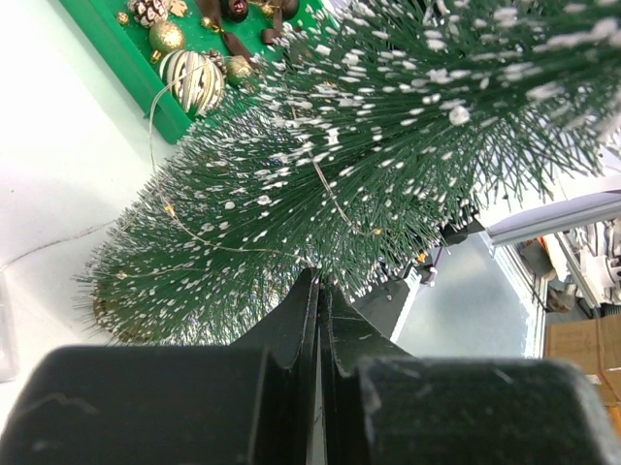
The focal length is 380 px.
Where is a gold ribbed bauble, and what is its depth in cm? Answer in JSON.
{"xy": [167, 38], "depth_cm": 41.0}
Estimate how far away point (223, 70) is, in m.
0.453
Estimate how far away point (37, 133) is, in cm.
32.7
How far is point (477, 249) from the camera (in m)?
0.865
